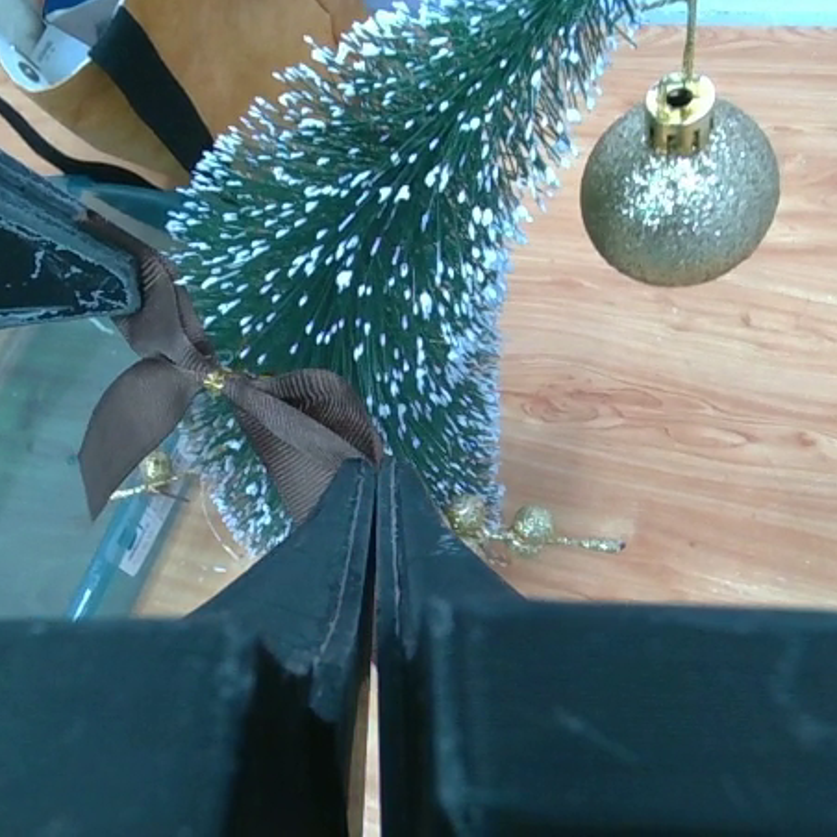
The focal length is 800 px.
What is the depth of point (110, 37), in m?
0.410
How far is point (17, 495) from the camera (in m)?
0.561
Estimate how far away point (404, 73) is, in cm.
14.1
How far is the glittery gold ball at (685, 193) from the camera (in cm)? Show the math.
Real size ≈ 3.7 cm
Edges: (580, 201), (778, 187)
Apparent size = √((778 - 580)² + (201 - 187)²) = 198 px
Distance = focal length · real size / apparent size = 800 · 3.7 / 198 = 14.9 cm
